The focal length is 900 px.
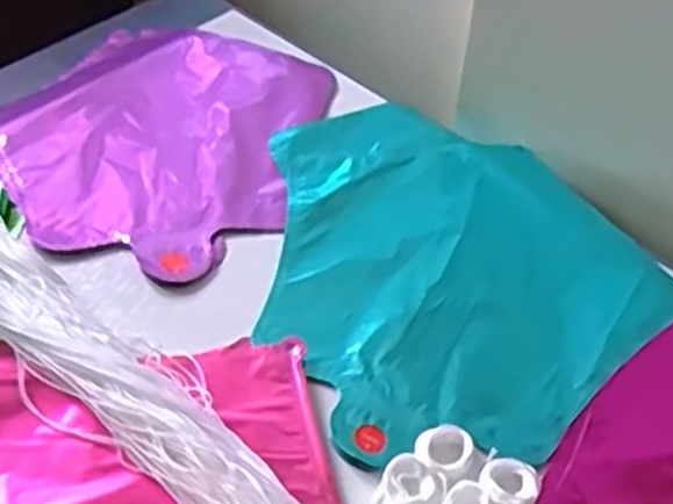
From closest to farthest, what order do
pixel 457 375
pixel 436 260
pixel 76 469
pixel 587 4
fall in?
pixel 76 469 → pixel 457 375 → pixel 436 260 → pixel 587 4

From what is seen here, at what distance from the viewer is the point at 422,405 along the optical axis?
0.456m

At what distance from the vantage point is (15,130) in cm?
61.1

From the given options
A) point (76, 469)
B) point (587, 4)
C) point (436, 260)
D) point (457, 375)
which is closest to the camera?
point (76, 469)

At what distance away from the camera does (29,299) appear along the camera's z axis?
47.9 cm

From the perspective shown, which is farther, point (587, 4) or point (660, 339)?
point (587, 4)

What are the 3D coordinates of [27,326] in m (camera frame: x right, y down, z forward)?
(-0.160, 0.039, 0.463)

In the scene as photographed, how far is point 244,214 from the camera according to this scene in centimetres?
55.0

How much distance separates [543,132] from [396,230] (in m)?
0.182

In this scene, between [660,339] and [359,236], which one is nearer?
[660,339]

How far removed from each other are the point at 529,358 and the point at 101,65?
15.58 inches

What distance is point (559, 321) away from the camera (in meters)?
0.500

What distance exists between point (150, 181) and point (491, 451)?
271mm

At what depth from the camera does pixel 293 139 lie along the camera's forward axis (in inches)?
23.65

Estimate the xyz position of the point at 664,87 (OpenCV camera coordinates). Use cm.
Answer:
(24.0, -12.0, 66.7)

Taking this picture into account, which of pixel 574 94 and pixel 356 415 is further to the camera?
pixel 574 94

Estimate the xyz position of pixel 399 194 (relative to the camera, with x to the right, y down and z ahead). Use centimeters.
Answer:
(3.9, -3.6, 56.8)

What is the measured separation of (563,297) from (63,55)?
42.6cm

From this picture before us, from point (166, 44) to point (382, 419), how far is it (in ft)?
1.237

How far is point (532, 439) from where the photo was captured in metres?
0.448

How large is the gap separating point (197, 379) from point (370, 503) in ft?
0.356

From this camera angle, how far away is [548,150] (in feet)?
2.196

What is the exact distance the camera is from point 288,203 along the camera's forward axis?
55.6 cm
